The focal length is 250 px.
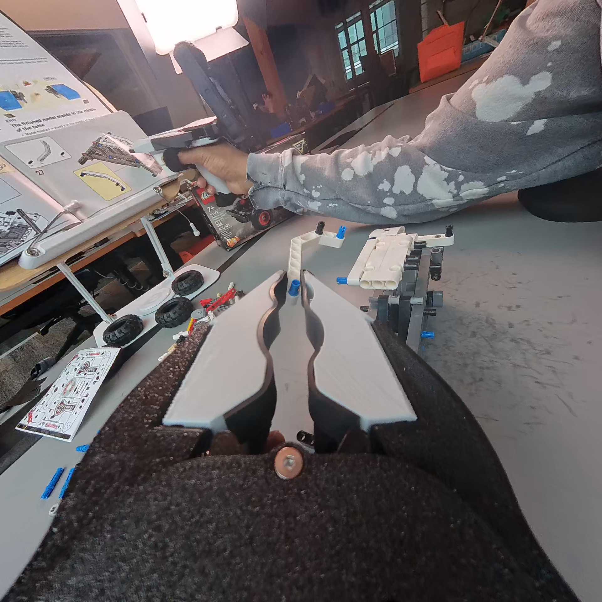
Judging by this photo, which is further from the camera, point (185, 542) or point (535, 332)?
point (535, 332)

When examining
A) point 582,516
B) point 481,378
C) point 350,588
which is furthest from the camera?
point 481,378

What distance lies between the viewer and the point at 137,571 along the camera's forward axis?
3.9 cm

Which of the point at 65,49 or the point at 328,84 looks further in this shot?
the point at 328,84

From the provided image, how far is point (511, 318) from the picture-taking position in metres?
0.20

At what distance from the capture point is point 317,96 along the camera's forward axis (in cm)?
322.8

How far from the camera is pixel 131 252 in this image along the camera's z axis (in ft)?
5.55

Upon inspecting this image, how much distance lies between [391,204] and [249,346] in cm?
30.7

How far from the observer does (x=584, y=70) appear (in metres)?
0.20

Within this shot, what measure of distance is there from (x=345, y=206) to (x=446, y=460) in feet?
1.15

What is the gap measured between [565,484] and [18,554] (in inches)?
14.62

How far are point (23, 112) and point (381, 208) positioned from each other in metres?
0.50

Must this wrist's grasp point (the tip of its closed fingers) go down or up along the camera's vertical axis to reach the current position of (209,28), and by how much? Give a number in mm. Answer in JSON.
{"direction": "up", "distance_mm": 602}

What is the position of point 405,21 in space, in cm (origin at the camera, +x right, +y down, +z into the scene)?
(164.6, -440.4, 397.5)

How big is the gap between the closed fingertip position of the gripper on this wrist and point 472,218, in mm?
297

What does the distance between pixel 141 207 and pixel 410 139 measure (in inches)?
15.76

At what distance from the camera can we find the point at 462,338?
0.672 feet

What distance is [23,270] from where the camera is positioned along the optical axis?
11.74 inches

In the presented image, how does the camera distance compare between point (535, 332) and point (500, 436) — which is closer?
point (500, 436)

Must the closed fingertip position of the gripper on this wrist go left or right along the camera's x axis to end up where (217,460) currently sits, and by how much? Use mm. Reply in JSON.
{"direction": "left", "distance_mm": 17}

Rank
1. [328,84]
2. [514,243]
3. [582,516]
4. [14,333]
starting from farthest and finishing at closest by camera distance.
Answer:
[328,84], [14,333], [514,243], [582,516]

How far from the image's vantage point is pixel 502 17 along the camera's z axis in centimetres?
233.2

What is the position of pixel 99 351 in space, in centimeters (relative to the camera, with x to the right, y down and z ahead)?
(-26.6, 6.7, 33.3)

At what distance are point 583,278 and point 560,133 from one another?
0.459 feet

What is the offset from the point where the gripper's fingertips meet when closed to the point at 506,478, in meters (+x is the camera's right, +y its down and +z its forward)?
(0.043, 0.052, -0.099)

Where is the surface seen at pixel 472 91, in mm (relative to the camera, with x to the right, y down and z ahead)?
(166, -203, 244)

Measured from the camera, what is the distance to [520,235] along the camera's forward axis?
0.27m
